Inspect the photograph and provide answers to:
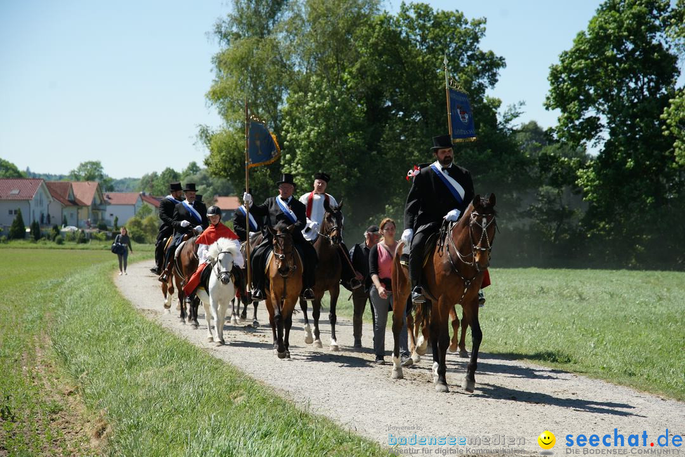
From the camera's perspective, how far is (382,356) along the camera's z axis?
1145 centimetres

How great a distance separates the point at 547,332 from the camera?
14484 millimetres

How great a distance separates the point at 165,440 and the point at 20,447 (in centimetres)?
233

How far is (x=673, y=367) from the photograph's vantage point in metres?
10.5

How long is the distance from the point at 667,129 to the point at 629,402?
3355 centimetres

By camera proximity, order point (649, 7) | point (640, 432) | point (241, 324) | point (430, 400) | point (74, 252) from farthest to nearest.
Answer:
1. point (74, 252)
2. point (649, 7)
3. point (241, 324)
4. point (430, 400)
5. point (640, 432)

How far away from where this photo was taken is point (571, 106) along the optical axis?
1654 inches

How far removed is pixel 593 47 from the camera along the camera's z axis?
136ft

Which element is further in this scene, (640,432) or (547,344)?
(547,344)

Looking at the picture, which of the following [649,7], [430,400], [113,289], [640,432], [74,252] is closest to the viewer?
[640,432]

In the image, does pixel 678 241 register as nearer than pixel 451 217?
No

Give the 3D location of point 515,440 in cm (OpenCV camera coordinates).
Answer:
(171, 210, 664)

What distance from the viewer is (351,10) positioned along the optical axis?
44750mm

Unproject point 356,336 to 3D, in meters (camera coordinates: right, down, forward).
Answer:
(0.27, 2.12, 13.20)

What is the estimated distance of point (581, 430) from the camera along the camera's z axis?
7.05m

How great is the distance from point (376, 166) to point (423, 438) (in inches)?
1520

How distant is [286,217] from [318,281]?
1409 millimetres

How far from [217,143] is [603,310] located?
3505cm

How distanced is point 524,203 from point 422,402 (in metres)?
56.1

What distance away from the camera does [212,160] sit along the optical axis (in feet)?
165

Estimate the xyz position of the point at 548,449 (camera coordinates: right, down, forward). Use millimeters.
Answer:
(1963, 2102, 6387)

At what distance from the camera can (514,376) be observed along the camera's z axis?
404 inches

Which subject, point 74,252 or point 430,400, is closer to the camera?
point 430,400
